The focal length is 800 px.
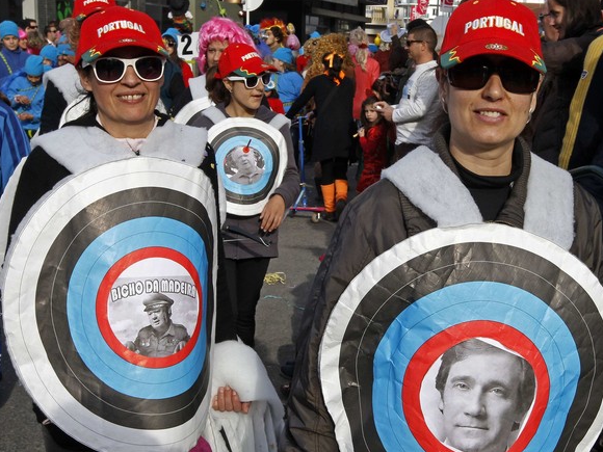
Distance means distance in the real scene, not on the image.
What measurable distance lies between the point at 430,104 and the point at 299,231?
10.5 feet

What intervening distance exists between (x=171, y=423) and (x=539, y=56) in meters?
1.38

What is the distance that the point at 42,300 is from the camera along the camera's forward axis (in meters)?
2.18

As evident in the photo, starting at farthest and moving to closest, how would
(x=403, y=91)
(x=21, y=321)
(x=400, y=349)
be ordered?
(x=403, y=91), (x=21, y=321), (x=400, y=349)

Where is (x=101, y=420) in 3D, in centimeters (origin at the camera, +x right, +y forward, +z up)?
(-55, 220, -54)

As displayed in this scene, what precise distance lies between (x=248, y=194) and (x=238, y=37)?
1.76m

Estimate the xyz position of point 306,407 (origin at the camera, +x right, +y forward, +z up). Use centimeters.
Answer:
(1, 190, -43)

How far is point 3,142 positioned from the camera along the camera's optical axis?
13.1ft

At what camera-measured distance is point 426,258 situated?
5.89ft

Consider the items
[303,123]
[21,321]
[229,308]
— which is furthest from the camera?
[303,123]

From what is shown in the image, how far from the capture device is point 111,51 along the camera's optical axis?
2.52 m

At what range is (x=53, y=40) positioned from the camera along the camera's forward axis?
16.2 meters

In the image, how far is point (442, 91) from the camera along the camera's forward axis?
207 centimetres

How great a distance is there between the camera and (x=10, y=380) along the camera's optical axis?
4.96 meters

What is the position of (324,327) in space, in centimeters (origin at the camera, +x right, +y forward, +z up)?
(5, 187, -24)

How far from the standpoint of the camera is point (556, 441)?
1.86m

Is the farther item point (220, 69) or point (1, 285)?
point (220, 69)

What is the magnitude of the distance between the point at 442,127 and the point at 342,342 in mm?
645

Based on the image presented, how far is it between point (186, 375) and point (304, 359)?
0.50 metres

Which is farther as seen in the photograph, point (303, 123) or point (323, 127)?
point (303, 123)

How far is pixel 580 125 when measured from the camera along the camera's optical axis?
4.26m

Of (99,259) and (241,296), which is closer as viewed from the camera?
(99,259)

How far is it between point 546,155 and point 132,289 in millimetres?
3155
